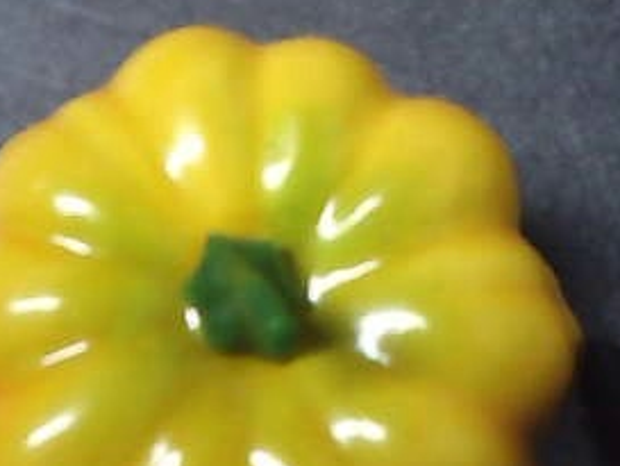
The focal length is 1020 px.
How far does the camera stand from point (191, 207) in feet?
0.389

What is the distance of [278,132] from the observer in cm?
12.1

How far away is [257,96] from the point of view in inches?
4.83

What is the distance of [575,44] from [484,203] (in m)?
0.070

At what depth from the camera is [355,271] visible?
118 mm

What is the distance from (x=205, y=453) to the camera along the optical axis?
0.110 meters

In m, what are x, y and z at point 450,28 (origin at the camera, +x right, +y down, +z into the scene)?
(0.025, -0.036, 0.180)

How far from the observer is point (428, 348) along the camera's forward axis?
0.115 metres

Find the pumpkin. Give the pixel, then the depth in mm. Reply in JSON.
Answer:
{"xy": [241, 348], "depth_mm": 112}

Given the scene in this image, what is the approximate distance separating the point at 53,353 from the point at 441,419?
0.043m

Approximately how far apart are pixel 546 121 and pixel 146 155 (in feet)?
0.270

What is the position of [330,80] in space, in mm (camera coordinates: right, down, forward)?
(3, -19, 124)

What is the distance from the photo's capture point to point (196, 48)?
0.412 ft

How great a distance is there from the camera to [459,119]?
0.414 ft

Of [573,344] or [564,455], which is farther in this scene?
[564,455]

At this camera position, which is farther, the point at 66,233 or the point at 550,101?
the point at 550,101
